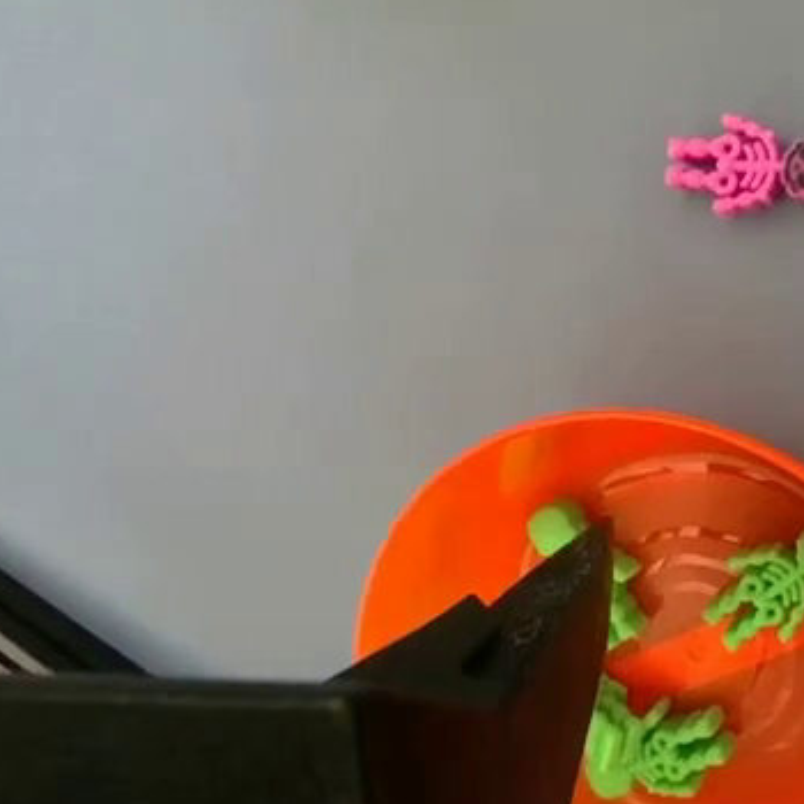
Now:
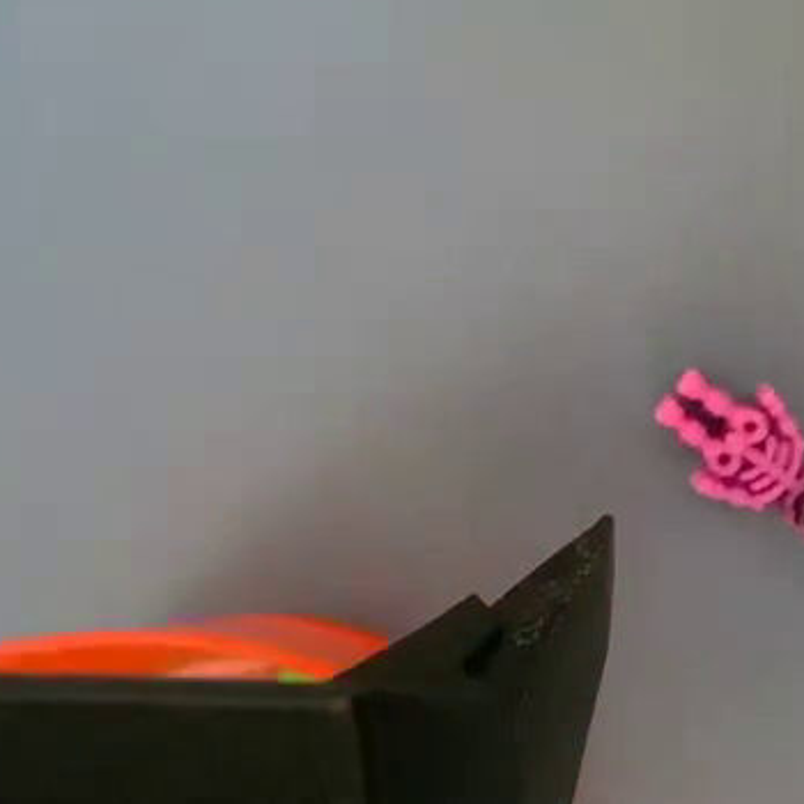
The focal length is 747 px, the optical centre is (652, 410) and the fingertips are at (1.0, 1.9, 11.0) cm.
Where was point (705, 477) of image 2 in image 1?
[717, 200]
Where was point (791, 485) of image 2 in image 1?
[777, 168]
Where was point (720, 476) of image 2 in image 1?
[727, 194]
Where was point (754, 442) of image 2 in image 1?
[735, 156]
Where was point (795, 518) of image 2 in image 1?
[791, 186]
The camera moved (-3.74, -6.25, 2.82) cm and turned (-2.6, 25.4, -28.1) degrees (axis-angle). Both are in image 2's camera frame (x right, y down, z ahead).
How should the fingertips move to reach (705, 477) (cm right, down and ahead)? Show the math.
In image 1: (717, 200)
Lens distortion: small
Corrected for the turn = (717, 200) rotated by (2.6, -25.4, 28.1) degrees = (495, 132)
Parallax in y = 132 - 477 = -345 px
Pixels from centre = 132 - 410 = -278 px
Depth = (focal length * move down - pixels from centre * move ahead) / parallax = (747 * (-6.25) - (-278) * 2.82) / (-345) = (-4668.75 - (-783.96)) / (-345) = -3884.79 / (-345) = 11.3 cm
Right of the camera = (x - centre x) * depth / focal length = (705 - 652) * 11.3 / 747 = 0.8 cm
Down from the camera = (y - centre y) * depth / focal length = (477 - 410) * 11.3 / 747 = 1.0 cm
Offset = (right, down, depth) - fingertips = (0.8, 1.0, 11.3) - (1.0, 1.9, 11.0) = (-0.2, -0.9, 0.3) cm
Between the fingers? maybe
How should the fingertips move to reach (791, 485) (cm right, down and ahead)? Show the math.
In image 1: (777, 168)
Lens distortion: small
Corrected for the turn = (777, 168) rotated by (2.6, -25.4, 28.1) degrees = (563, 141)
Parallax in y = 141 - 485 = -344 px
Pixels from centre = 141 - 410 = -269 px
Depth = (focal length * move down - pixels from centre * move ahead) / parallax = (747 * (-6.25) - (-269) * 2.82) / (-344) = (-4668.75 - (-758.58)) / (-344) = -3910.17 / (-344) = 11.4 cm
Right of the camera = (x - centre x) * depth / focal length = (791 - 652) * 11.4 / 747 = 2.1 cm
Down from the camera = (y - centre y) * depth / focal length = (485 - 410) * 11.4 / 747 = 1.1 cm
Offset = (right, down, depth) - fingertips = (2.1, 1.1, 11.4) - (1.0, 1.9, 11.0) = (1.1, -0.8, 0.4) cm
Between the fingers? maybe
